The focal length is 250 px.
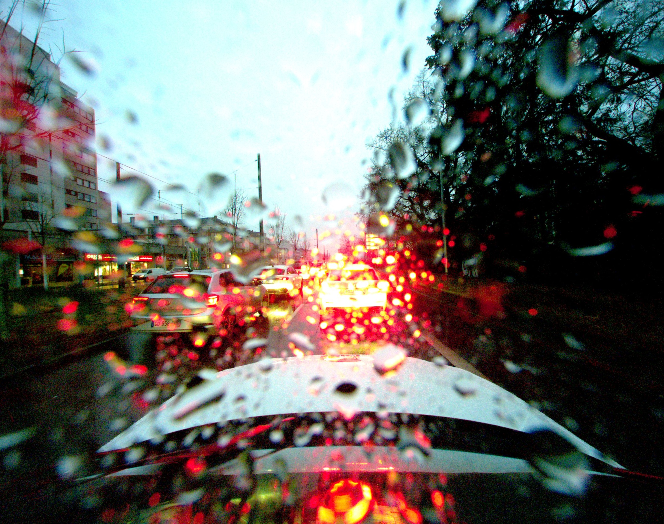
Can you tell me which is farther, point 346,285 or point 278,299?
point 278,299

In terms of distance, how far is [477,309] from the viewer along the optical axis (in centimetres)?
778

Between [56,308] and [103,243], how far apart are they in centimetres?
3963

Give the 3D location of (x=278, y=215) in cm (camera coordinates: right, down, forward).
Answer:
(-567, -441, 2443)

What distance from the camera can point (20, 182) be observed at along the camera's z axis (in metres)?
4.64

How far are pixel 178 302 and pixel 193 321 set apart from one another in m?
0.44

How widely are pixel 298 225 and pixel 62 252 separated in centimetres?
3504

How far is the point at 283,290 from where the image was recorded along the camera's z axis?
421 inches

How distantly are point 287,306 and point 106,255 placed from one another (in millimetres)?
46493

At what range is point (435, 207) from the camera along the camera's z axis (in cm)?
1416

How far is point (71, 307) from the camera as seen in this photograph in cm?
948

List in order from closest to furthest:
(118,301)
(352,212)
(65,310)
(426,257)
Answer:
(65,310) < (118,301) < (426,257) < (352,212)

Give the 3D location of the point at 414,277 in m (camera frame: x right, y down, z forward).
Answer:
(4.75, 1.05, 15.18)

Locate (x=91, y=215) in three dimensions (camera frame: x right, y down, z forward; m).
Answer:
(-49.82, -9.01, 50.42)

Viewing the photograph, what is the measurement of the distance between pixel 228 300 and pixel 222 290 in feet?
0.99

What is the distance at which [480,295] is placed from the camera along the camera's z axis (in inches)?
320

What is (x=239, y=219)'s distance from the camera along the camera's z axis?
14.3 meters

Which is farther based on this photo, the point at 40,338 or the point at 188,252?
the point at 188,252

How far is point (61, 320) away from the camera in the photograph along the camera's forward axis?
672 centimetres

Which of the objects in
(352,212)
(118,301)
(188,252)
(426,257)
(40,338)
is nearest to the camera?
(40,338)

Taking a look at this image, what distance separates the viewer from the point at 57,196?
138ft

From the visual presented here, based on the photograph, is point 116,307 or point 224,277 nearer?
point 224,277

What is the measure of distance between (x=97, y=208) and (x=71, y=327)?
208 ft
